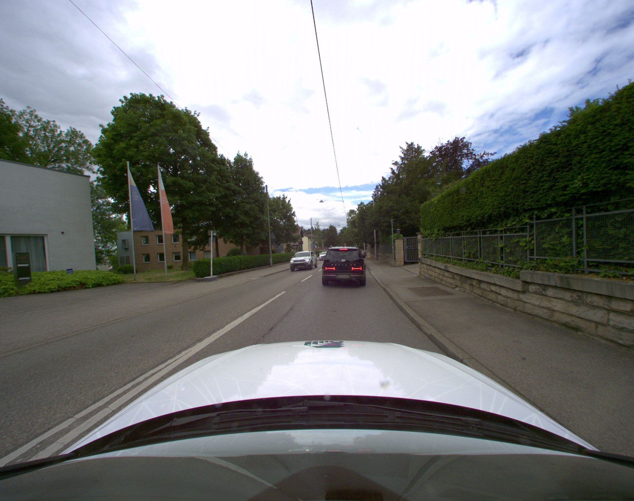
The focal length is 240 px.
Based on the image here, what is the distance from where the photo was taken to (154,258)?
40726 millimetres

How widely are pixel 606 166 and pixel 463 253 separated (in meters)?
4.21

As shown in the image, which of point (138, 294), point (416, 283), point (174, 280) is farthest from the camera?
point (174, 280)

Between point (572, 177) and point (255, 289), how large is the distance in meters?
9.71

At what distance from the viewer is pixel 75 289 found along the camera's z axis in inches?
458

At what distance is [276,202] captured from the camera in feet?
125

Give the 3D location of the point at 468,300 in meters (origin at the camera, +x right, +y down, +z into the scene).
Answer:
(3.82, 1.24, 6.00)

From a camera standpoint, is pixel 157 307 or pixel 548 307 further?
pixel 157 307

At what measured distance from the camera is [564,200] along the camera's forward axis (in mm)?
3710

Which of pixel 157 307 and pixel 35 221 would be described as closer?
pixel 157 307

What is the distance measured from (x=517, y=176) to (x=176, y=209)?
26246 millimetres

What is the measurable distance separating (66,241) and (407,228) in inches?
975

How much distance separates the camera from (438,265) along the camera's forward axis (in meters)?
8.56

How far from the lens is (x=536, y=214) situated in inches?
167

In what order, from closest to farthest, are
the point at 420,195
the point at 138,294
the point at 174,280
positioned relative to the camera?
the point at 138,294 < the point at 174,280 < the point at 420,195

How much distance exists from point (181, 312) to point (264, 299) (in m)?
2.32

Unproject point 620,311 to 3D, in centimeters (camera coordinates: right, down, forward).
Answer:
(384, 76, 297)

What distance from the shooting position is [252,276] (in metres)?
16.6

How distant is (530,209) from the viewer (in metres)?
4.50

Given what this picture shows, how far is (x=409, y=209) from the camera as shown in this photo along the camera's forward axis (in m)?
19.0

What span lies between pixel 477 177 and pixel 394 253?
13732 mm

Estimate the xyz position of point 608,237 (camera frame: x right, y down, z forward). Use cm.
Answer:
(405, -19, 327)

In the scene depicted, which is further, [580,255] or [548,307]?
[548,307]
